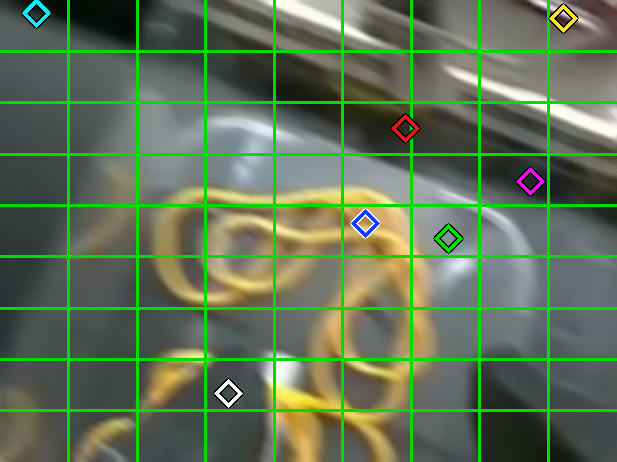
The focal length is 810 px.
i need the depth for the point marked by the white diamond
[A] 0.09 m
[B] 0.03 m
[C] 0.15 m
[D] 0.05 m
A
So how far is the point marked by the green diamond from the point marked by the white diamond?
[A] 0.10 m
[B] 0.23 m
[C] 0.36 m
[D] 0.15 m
B
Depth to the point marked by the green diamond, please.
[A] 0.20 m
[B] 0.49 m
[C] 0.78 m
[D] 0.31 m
D
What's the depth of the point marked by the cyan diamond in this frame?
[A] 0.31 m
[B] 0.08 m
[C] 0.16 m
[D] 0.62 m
A
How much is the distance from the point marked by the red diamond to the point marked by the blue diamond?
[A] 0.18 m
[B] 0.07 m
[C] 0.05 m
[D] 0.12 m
C
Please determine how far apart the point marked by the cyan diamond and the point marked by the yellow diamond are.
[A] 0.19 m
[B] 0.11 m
A
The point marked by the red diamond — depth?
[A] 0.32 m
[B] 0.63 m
A
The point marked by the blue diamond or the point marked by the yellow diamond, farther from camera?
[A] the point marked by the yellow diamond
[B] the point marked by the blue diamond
B
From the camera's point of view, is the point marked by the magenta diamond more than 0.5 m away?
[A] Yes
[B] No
B
